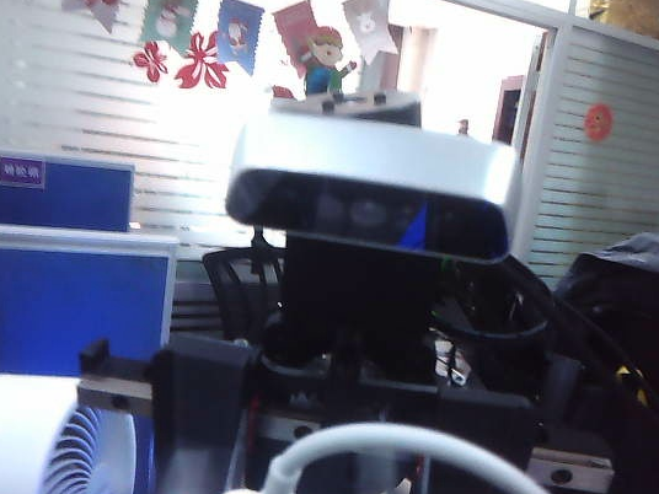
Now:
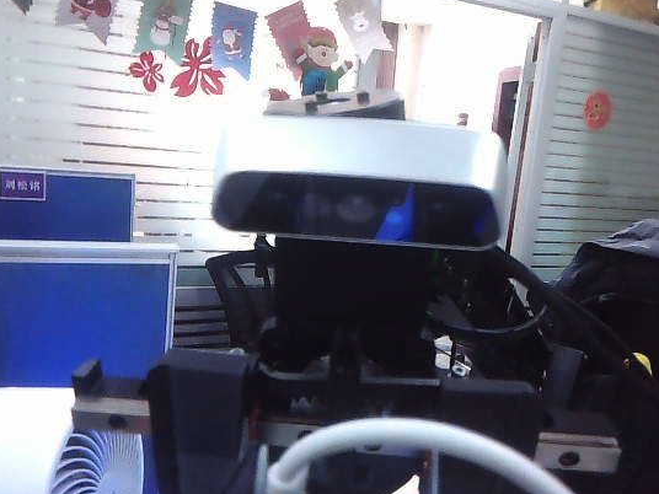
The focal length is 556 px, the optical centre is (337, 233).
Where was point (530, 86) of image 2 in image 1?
[532, 95]
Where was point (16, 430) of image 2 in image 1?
[11, 419]
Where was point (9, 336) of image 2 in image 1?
[4, 322]
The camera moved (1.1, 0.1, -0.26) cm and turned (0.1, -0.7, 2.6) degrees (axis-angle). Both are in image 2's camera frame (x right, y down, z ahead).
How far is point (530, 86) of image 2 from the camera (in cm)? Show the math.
In image 1: (532, 95)
Lens distortion: small
Corrected for the turn = (532, 95) rotated by (-0.1, 0.7, -2.6) degrees = (533, 87)
Shift in x = 533 − 530 = 3 px, too small to triangulate
Depth ≈ 201.1 cm
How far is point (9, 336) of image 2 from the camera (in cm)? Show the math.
In image 1: (4, 322)
Lens distortion: small
Corrected for the turn = (4, 322) rotated by (-0.1, 0.7, -2.6) degrees = (17, 337)
Shift in x = 17 − 9 = 8 px, too small to triangulate
Depth ≈ 65.7 cm
